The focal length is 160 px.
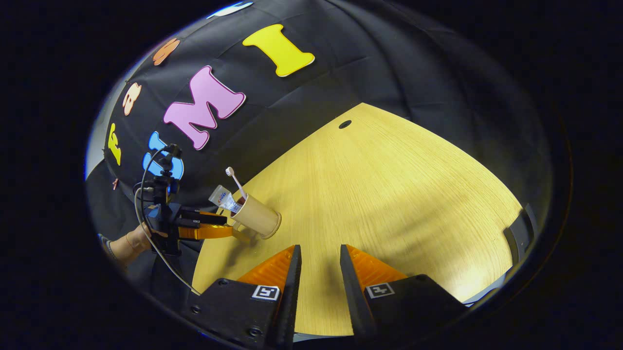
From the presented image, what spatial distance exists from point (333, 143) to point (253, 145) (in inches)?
15.28

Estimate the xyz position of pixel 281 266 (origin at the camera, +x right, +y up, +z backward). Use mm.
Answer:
(-25, -78, -105)

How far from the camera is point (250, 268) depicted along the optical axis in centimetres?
31.2

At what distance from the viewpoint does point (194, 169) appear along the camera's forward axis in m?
0.668

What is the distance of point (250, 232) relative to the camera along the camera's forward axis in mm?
436

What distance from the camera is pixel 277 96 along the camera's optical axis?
52.8 centimetres

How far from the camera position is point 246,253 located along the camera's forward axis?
371 mm

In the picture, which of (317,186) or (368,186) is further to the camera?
(317,186)

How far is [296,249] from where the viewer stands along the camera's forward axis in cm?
13.5

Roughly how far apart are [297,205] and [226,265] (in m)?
0.365

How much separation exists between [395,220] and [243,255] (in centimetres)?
40.8

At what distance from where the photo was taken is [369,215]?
8.82 inches

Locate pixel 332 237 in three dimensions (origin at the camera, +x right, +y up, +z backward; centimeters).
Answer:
(3.3, -10.9, -24.1)

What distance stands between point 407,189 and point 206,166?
2.771ft

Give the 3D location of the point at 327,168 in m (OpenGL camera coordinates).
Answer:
(0.040, 0.031, -0.399)

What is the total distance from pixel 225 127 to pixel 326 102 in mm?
447

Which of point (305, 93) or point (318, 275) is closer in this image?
point (318, 275)

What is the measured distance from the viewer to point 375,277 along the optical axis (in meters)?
0.082

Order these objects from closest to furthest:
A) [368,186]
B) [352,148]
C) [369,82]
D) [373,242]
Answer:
[373,242], [368,186], [352,148], [369,82]

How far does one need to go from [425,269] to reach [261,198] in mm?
549

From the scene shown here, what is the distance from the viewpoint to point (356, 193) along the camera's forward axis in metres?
0.275

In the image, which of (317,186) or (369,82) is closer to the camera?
(317,186)

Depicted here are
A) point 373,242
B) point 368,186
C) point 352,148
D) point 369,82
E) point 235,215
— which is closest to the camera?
point 373,242
